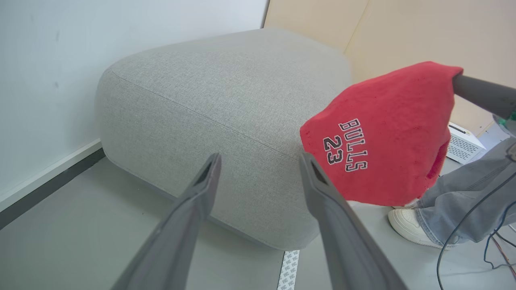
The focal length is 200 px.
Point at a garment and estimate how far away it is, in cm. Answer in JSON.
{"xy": [383, 132], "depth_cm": 21.2}
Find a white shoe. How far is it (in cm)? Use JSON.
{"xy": [411, 225], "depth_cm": 65.2}
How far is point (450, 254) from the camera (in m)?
0.670
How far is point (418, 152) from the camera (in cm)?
19.4
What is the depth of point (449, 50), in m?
1.059
